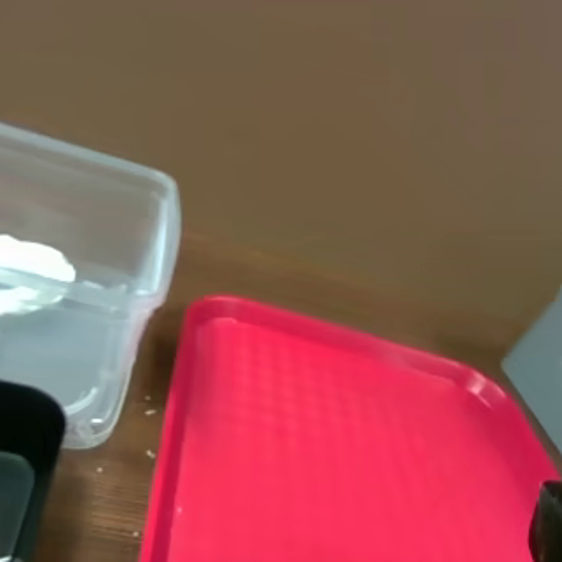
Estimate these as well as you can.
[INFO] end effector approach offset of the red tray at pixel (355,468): 22.0 centimeters
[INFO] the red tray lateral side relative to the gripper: Right
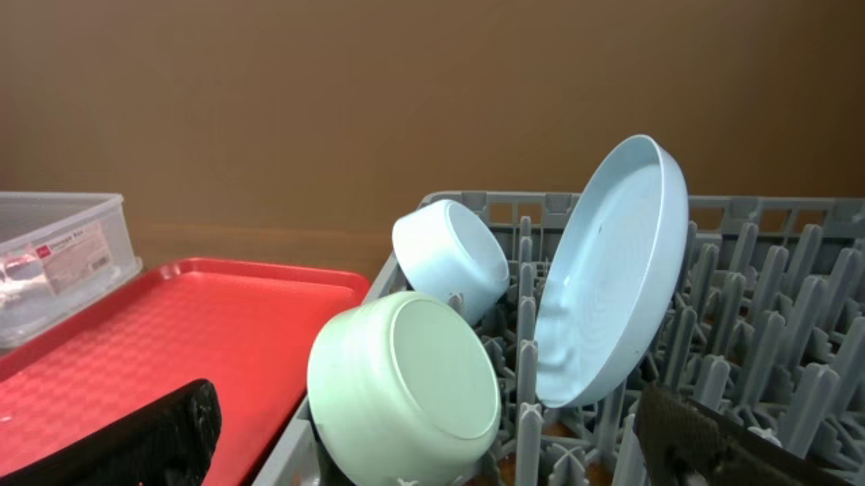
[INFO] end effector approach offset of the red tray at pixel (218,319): 31.9 centimeters
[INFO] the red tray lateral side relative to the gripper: Left
